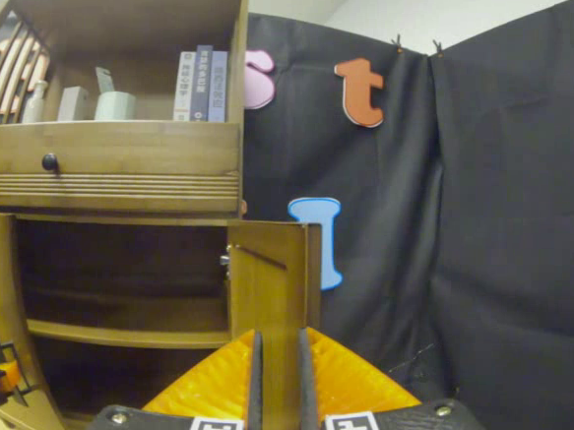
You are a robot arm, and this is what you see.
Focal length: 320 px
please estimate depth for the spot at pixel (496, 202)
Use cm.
77.4 cm or so.
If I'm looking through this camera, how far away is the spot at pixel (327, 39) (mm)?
977 mm from the camera.
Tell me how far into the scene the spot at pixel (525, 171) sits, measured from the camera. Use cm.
About 69.6 cm from the camera.
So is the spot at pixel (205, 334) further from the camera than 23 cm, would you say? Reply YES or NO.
YES
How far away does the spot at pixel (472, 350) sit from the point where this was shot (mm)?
748 mm from the camera.
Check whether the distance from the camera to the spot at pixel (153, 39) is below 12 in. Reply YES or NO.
NO
